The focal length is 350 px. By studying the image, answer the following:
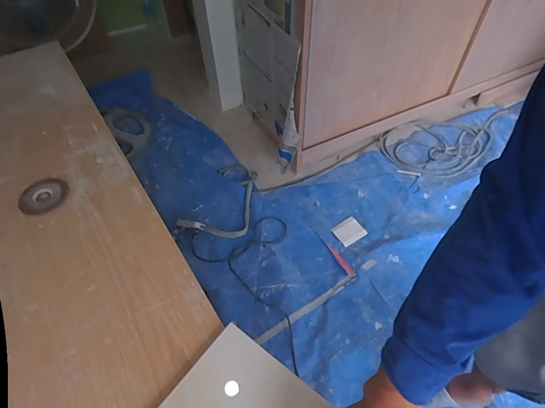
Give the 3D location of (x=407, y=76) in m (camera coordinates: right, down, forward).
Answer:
(0.648, -0.613, 1.660)

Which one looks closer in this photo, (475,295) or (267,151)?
(475,295)

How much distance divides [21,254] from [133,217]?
207 millimetres

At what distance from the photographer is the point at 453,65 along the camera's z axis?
178.2cm

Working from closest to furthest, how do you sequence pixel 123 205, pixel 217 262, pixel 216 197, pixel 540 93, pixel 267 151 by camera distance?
pixel 540 93 → pixel 123 205 → pixel 217 262 → pixel 216 197 → pixel 267 151

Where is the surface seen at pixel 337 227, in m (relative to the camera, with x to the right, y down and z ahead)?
(0.265, 0.095, 1.413)

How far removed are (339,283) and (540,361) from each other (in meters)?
0.750

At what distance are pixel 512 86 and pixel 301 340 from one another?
1.961 m

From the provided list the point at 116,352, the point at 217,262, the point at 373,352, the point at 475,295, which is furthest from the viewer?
the point at 217,262

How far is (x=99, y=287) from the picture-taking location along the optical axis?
592 millimetres

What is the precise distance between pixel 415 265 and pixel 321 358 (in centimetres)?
51.0

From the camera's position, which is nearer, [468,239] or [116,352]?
[468,239]

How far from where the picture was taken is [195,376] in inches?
19.28

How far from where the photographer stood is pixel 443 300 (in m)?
0.323

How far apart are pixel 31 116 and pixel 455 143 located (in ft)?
5.898

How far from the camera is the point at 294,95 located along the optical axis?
128.6cm

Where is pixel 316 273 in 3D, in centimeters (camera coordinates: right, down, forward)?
(16.4, 25.7, 128.4)

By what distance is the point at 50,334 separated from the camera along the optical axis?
1.783 ft

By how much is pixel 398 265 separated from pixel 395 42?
94.6 centimetres

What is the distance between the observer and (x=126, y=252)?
2.077ft

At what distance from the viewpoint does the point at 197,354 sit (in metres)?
0.518

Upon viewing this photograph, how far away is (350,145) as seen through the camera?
1.722 metres
